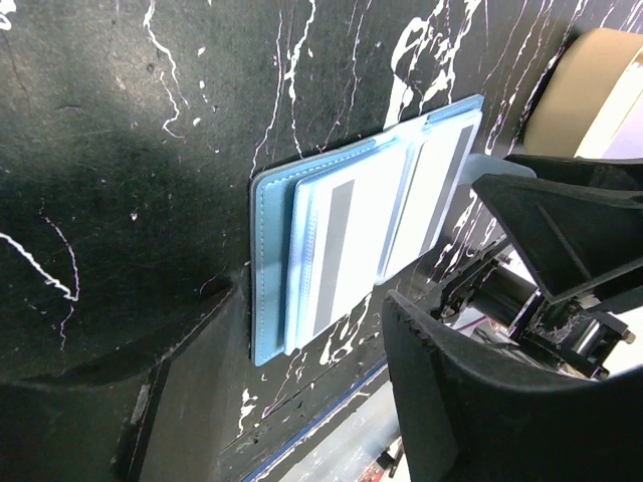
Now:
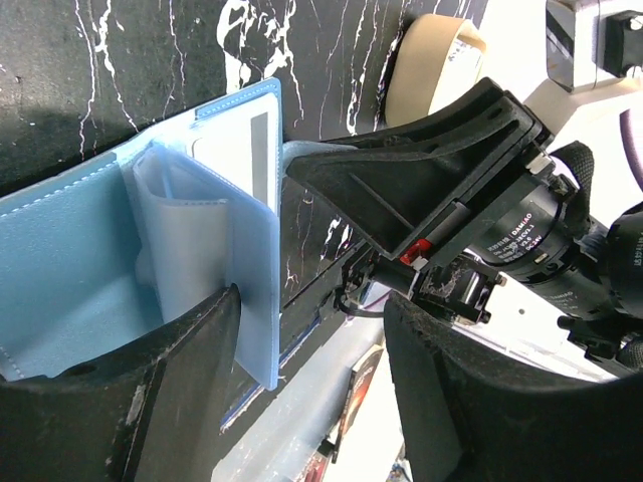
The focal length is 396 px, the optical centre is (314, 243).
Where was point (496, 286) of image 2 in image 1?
[621, 342]
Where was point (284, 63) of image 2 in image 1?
[445, 86]
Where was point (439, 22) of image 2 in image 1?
[613, 38]
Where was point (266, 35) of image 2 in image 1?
[436, 57]
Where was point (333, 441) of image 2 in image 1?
[392, 455]
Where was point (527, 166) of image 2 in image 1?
out of view
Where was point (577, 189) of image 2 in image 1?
out of view
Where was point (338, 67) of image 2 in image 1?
[492, 88]
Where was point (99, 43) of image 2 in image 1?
[289, 71]
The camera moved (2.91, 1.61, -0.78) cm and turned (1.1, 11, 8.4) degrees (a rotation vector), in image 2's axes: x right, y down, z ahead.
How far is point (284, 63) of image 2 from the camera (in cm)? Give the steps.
Match in image 1: (445, 86)
Lens distortion: small
With the camera's turn undone = (445, 86) rotated by (-1.1, -11, -8.4) degrees = (342, 89)
Shift in x = 342 − 284 = 58 px
Pixels from centre = 342 − 314 = 28 px
Depth = (focal length × move right − pixels from centre × move ahead) / shift = (396 × 2.91 − 28 × (-0.78)) / 58 = (1152.36 − (-21.84)) / 58 = 1174.2 / 58 = 20.2 cm
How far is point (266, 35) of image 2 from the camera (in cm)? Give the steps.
Match in image 1: (436, 57)
Lens distortion: small
With the camera's turn undone = (436, 57) rotated by (-1.1, -11, -8.4) degrees = (330, 62)
Shift in x = 330 − 266 = 64 px
Pixels from centre = 330 − 314 = 16 px
Depth = (focal length × move right − pixels from centre × move ahead) / shift = (396 × 2.91 − 16 × (-0.78)) / 64 = (1152.36 − (-12.48)) / 64 = 1164.84 / 64 = 18.2 cm
